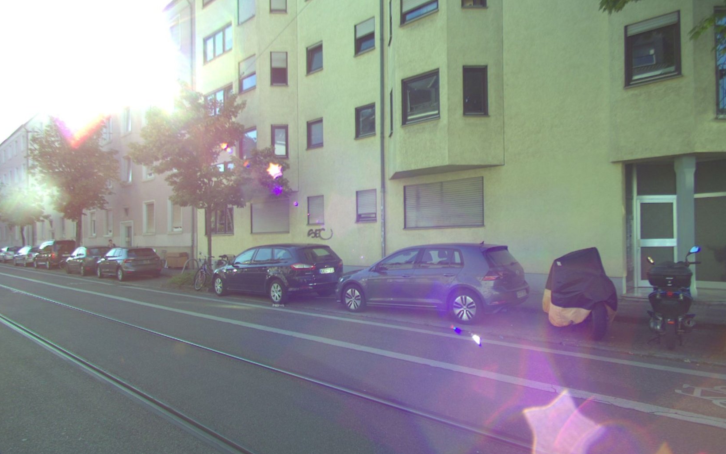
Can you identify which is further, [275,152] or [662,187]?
[275,152]

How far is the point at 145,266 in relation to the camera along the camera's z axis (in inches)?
741

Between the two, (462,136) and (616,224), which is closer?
(616,224)

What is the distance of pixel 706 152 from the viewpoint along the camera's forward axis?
9161 mm

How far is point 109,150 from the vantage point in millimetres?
29396

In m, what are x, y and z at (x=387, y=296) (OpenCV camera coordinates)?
(0.49, 1.39, 9.11)

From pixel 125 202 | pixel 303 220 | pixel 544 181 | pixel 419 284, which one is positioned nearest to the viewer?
pixel 419 284

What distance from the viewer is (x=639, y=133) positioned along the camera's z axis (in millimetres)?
9388

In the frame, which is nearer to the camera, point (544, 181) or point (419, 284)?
point (419, 284)

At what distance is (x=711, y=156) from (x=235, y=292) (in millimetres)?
12202

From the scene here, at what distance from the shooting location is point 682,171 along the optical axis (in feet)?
30.0

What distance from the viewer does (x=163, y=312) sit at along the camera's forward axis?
9.66m

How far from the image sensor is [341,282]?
990cm

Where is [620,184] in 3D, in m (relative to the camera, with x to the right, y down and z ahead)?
(5.47, -0.88, 9.78)

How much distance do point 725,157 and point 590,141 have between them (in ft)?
10.8

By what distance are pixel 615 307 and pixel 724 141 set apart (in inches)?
186

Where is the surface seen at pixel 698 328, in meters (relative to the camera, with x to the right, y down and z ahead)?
(4.11, 1.21, 5.64)

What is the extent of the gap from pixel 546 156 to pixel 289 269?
669 cm

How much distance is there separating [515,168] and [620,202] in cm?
245

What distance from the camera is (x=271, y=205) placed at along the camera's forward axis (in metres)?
17.7

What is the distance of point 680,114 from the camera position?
352 inches

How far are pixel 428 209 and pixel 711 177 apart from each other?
21.7ft

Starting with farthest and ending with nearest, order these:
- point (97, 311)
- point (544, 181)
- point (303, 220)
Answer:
point (303, 220) → point (544, 181) → point (97, 311)
